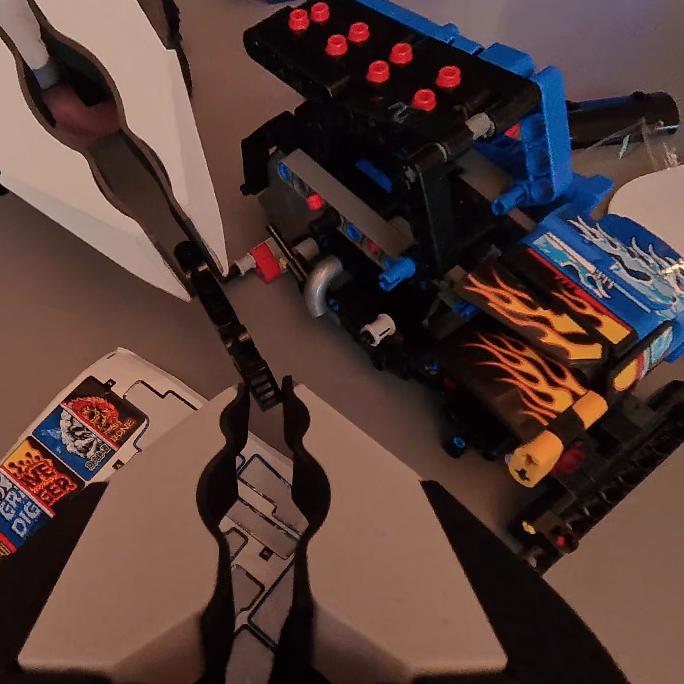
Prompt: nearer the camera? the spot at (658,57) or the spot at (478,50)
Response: The spot at (478,50)

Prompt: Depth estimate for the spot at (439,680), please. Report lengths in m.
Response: Roughly 0.058 metres

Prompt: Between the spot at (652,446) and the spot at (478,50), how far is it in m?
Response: Roughly 0.125 metres

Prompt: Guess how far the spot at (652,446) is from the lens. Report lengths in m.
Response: Roughly 0.167 metres

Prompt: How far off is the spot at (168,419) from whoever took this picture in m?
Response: Roughly 0.179 metres

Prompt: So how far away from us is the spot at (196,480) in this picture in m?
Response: Roughly 0.087 metres

